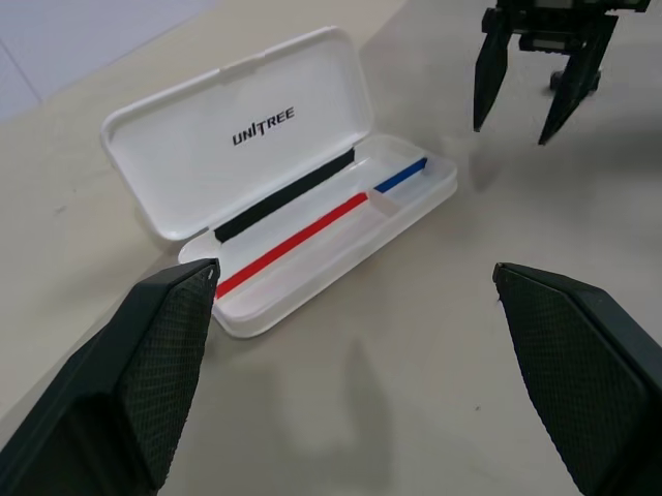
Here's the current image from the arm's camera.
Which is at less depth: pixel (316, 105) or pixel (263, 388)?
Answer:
pixel (263, 388)
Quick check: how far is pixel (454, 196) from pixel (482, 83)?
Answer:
It's about 2.9 inches.
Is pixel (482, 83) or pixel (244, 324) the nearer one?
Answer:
The nearer one is pixel (244, 324).
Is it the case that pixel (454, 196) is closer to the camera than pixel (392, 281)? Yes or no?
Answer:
no
